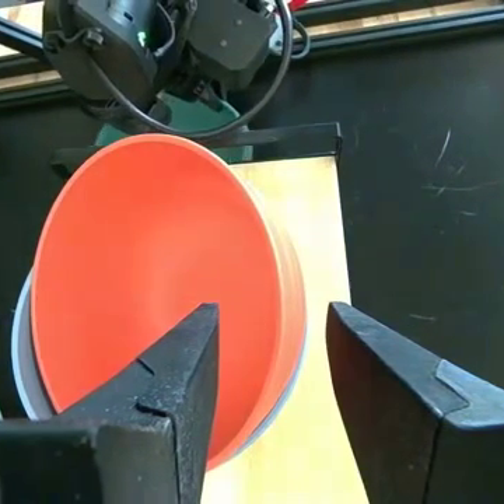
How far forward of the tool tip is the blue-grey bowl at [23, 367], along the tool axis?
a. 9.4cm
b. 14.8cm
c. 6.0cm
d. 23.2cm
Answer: a. 9.4cm
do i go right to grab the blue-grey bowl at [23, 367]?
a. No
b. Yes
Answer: a. No
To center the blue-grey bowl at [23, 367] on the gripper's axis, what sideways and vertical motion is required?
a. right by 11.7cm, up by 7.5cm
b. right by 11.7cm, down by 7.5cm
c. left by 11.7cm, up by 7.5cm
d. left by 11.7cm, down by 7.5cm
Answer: d. left by 11.7cm, down by 7.5cm
